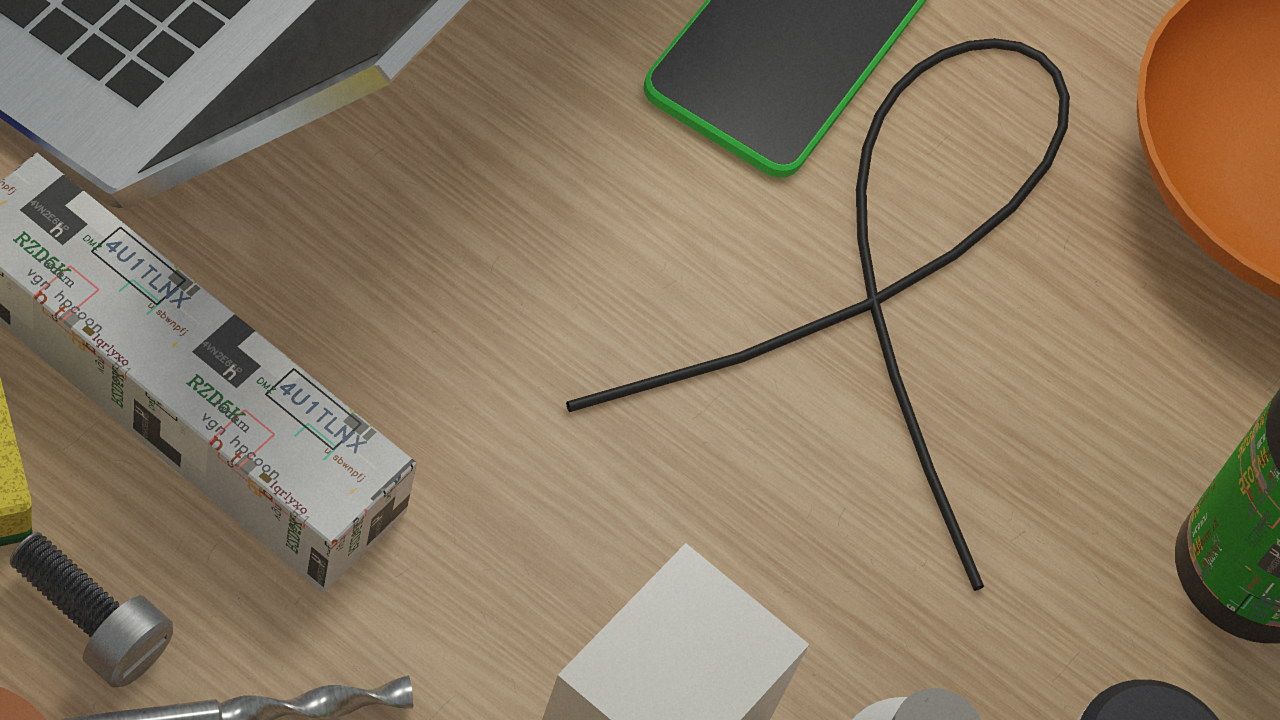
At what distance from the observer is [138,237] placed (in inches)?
41.29

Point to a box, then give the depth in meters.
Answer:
(193, 379), 1.022 meters

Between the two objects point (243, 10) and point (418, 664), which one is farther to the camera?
point (243, 10)

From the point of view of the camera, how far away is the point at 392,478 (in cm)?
101.6

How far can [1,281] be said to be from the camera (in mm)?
1039

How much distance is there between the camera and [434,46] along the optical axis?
1.166 metres

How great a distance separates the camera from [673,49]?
117.6 cm

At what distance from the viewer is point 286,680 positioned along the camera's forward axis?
3.325 ft

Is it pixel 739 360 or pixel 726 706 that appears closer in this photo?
pixel 726 706

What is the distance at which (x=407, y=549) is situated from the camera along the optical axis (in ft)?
3.438

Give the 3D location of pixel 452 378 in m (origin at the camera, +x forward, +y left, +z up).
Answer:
(1.088, 0.071, -0.007)

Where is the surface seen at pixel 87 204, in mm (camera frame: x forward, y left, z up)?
(1052, 203, 57)

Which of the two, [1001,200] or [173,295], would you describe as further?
[1001,200]

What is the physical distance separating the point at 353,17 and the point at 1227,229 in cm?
38.2

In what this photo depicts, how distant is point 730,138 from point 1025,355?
0.147m

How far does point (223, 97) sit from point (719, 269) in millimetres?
205

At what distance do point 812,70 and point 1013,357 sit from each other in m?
0.149

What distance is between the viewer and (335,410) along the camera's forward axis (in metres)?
1.026
